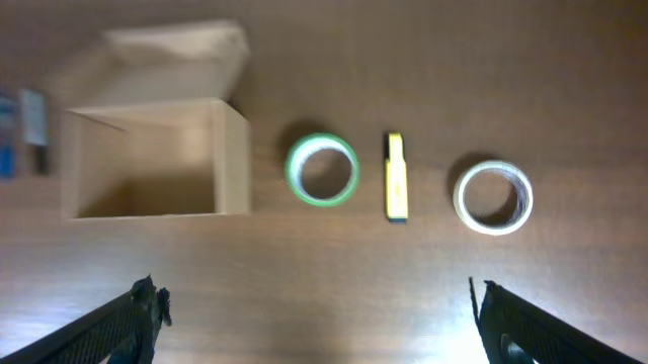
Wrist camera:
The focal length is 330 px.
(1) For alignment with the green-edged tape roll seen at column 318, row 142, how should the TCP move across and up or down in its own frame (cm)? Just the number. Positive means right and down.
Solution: -0.6, +5.8
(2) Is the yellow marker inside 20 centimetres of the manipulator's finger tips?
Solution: No
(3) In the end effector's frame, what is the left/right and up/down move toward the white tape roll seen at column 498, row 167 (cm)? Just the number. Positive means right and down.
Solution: +22.4, +8.6
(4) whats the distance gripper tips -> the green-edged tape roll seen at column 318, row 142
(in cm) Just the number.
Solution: 33.6
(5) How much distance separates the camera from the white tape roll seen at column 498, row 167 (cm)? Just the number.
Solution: 41.7
